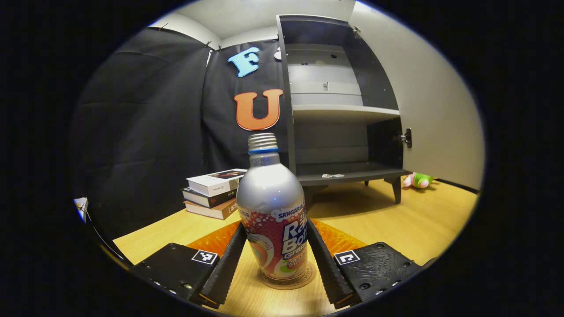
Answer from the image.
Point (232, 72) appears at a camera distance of 78.6 centimetres.
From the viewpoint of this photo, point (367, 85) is 44.3 centimetres away.
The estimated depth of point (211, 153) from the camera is 82.1 centimetres.
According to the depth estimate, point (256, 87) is 77.2 centimetres from the camera.
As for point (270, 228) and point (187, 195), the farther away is point (187, 195).
